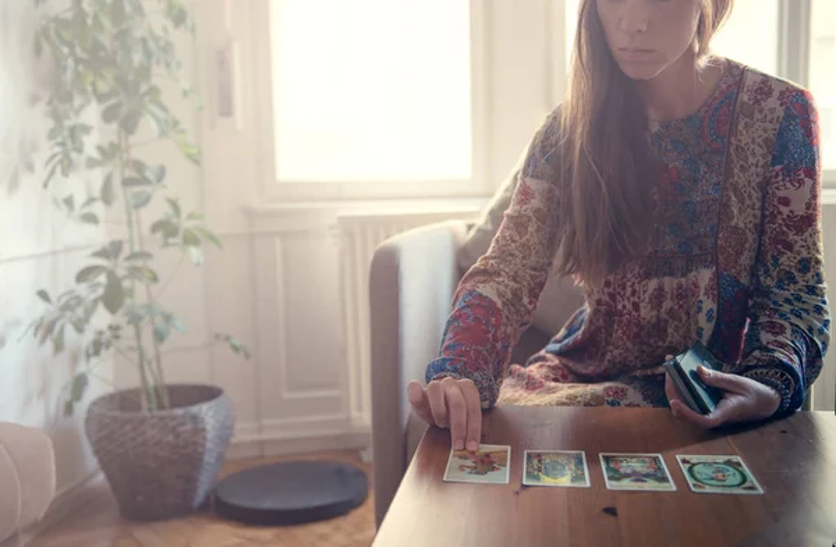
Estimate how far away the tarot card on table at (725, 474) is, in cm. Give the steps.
Edge pixels: (676, 455), (763, 493)
True size ≈ 8.9 cm
Size in pixels = √((763 − 676)² + (493 − 455)²) = 95 px
Focal length ≈ 900 px
Depth = focal length × true size ÷ size in pixels = 900 × 8.9 ÷ 95 = 84.3 cm
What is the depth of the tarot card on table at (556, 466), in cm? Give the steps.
Edge pixels: (523, 468), (588, 469)
True size ≈ 6.3 cm
Size in pixels = √((588 − 523)² + (469 − 468)²) = 65 px
Depth = focal length × true size ÷ size in pixels = 900 × 6.3 ÷ 65 = 87.2 cm
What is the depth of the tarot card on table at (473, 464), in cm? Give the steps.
Edge pixels: (447, 462), (510, 465)
True size ≈ 6.2 cm
Size in pixels = √((510 − 447)² + (465 − 462)²) = 63 px
Depth = focal length × true size ÷ size in pixels = 900 × 6.2 ÷ 63 = 88.6 cm
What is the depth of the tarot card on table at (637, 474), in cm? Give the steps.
Edge pixels: (602, 472), (670, 473)
True size ≈ 6.4 cm
Size in pixels = √((670 − 602)² + (473 − 472)²) = 68 px
Depth = focal length × true size ÷ size in pixels = 900 × 6.4 ÷ 68 = 84.7 cm
